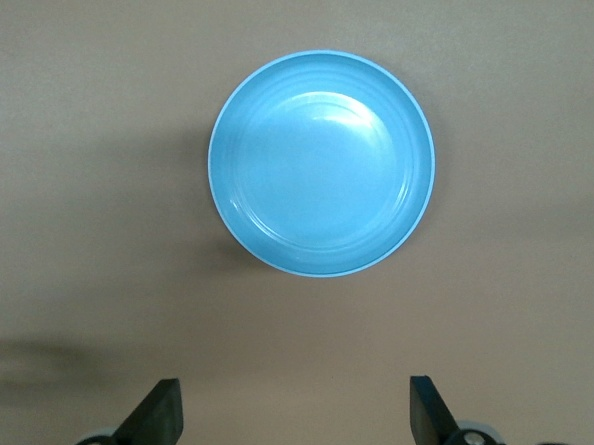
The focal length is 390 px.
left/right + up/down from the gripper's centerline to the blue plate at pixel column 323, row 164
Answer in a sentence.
Along its own axes, the gripper should go toward the blue plate at pixel column 323, row 164 by 1.4 centimeters to the right and 10.7 centimeters up.
